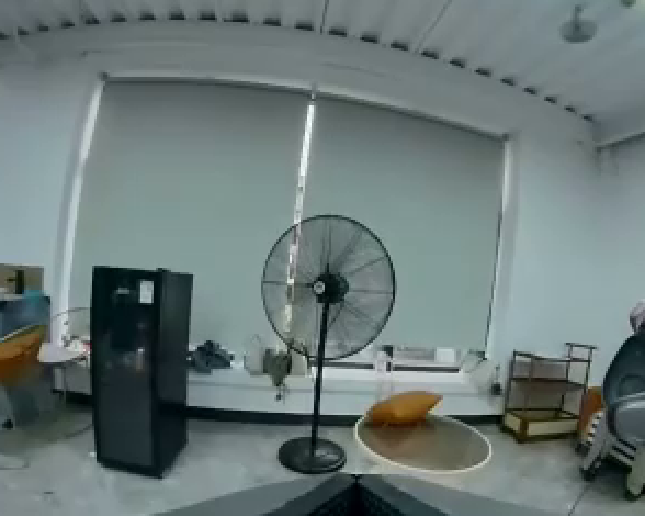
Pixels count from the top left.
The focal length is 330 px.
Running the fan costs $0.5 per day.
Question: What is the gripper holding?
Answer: nothing visible

Question: For the point at (595, 104) and the black cabinet near (141, 367), which is farther from the camera?
Answer: The point at (595, 104)

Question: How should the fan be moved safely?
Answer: switch it off, then hold the pole

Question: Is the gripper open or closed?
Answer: It's hard to tell, since only a dark part at the bottom edge is in view.

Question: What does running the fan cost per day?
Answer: It costs $0.5 per day.

